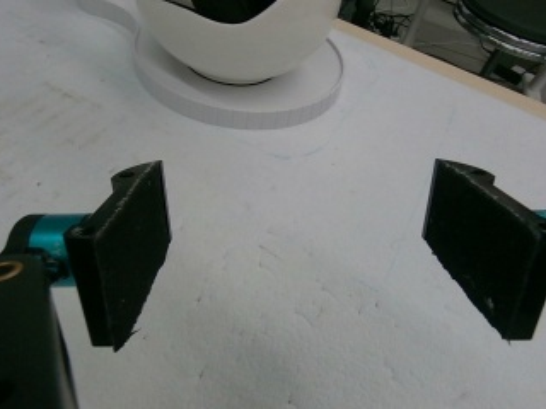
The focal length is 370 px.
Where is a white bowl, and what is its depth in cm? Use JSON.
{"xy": [248, 51], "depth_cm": 21.8}
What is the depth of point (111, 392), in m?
0.142
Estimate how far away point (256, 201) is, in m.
0.214
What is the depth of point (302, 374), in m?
0.157
